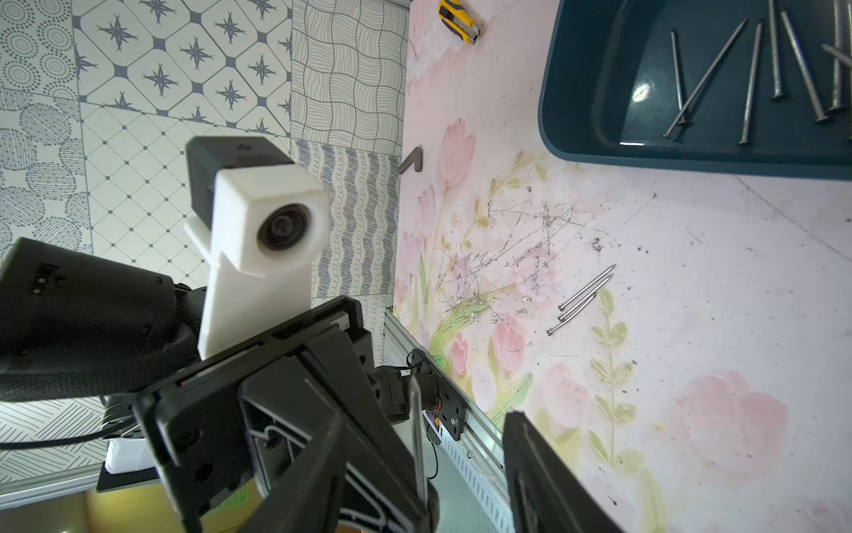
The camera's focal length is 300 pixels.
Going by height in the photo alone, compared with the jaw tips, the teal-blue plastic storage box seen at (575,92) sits higher.
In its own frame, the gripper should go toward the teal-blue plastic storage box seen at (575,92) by 14.2 cm right and 9.4 cm up.
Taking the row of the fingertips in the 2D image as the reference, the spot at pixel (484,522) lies below it.
